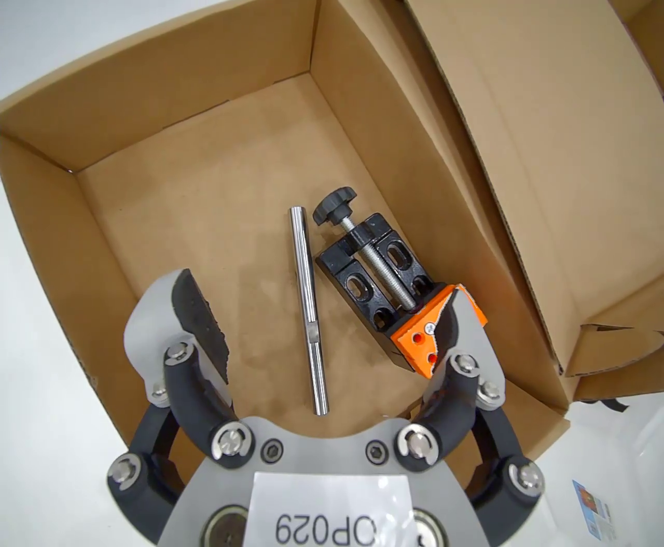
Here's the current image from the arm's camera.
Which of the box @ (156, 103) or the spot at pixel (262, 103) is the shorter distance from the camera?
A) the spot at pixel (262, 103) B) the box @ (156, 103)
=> B) the box @ (156, 103)
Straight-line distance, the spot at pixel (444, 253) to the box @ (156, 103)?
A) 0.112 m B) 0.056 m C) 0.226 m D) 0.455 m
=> C) 0.226 m
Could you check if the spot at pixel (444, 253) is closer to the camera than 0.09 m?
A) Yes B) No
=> B) No
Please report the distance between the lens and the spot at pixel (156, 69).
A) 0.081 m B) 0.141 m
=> B) 0.141 m
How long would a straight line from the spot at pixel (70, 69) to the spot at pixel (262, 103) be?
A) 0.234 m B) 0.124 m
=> B) 0.124 m
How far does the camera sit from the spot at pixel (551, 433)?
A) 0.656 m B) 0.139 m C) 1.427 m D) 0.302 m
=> B) 0.139 m
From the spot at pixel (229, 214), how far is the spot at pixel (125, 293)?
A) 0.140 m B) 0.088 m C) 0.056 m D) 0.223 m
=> B) 0.088 m
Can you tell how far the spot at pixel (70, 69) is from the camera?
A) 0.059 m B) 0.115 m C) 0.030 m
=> B) 0.115 m
